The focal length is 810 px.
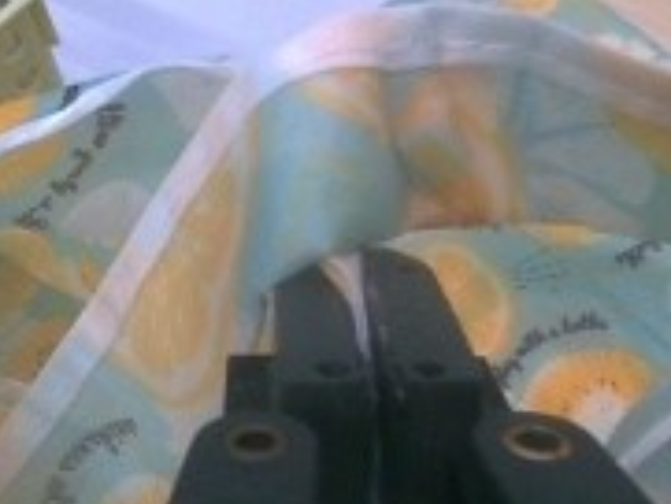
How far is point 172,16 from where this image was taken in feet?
1.200

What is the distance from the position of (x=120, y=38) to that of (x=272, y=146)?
0.268 m

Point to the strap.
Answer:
[524, 57]

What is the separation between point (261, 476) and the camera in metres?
0.065

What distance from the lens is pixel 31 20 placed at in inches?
10.12

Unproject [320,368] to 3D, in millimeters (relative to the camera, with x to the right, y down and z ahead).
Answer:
(-2, 12, 83)

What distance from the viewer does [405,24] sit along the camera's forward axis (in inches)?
4.66

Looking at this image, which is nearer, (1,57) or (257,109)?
(257,109)

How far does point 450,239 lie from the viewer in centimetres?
27.5

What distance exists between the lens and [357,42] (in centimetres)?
12.0

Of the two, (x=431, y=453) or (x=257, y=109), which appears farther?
(x=257, y=109)

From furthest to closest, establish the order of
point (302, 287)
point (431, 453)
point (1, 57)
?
1. point (1, 57)
2. point (302, 287)
3. point (431, 453)

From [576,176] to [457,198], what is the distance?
0.019 metres

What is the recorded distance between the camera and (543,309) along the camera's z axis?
0.261 metres

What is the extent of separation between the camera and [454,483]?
77 millimetres

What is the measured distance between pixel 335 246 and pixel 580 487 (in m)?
0.061

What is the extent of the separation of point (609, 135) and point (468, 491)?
0.217ft

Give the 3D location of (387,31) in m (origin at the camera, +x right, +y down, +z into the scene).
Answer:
(0.007, -0.032, 0.119)
